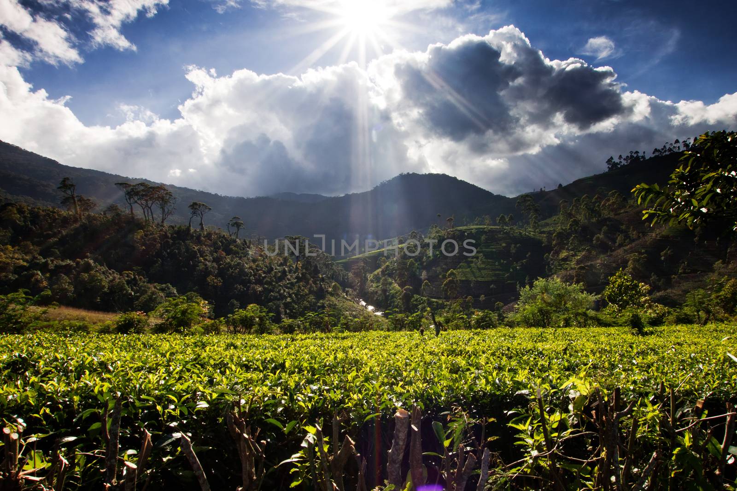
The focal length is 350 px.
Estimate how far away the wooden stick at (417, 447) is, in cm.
113.4
